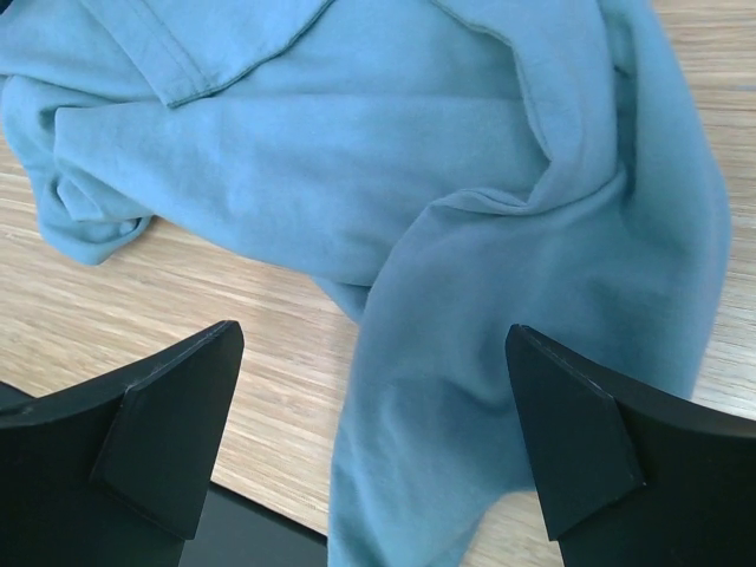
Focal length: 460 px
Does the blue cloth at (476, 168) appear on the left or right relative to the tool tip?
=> Right.
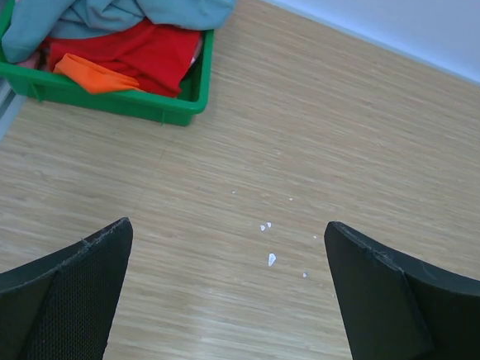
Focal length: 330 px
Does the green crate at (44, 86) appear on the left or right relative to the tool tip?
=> Left.
